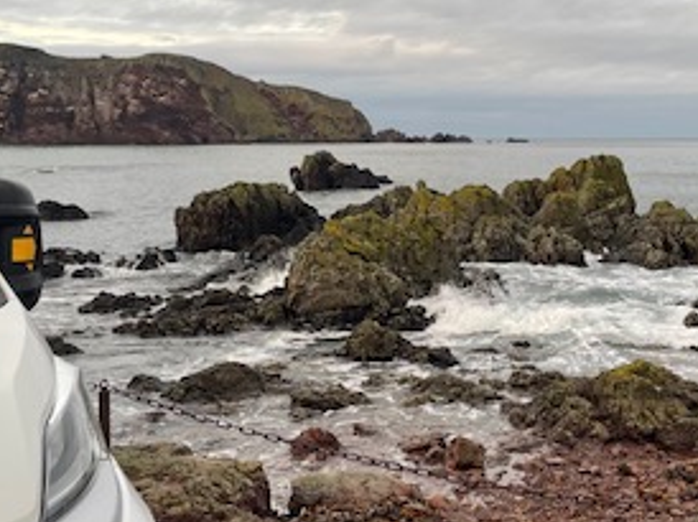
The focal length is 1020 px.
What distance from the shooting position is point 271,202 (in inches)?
1751

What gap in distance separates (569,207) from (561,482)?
92.7 feet

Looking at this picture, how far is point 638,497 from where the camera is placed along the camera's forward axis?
1234cm

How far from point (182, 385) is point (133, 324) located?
803 centimetres

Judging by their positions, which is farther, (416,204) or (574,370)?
(416,204)

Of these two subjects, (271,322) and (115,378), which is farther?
(271,322)

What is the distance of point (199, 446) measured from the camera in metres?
15.6

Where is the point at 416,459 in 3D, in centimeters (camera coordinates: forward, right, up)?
(1453, 98, -284)

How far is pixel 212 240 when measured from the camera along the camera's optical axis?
4366 cm

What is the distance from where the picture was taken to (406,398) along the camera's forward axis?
18348mm

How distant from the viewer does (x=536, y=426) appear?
632 inches

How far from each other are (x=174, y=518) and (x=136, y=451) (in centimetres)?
263

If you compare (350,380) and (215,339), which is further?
(215,339)

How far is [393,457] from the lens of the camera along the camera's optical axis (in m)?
14.7

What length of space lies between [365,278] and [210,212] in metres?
17.7

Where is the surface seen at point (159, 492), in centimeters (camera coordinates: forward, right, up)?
(873, -157, -195)

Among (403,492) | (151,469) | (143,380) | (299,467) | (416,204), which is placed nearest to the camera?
(151,469)

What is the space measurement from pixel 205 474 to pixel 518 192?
36250 millimetres

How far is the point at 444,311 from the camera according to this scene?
27.2 metres

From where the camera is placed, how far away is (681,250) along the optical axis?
3620 cm

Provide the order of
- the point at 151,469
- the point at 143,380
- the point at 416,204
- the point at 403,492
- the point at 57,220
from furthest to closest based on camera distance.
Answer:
the point at 57,220, the point at 416,204, the point at 143,380, the point at 403,492, the point at 151,469

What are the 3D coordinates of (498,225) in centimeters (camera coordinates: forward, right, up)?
(3671, 545, 129)

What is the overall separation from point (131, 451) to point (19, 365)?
844cm
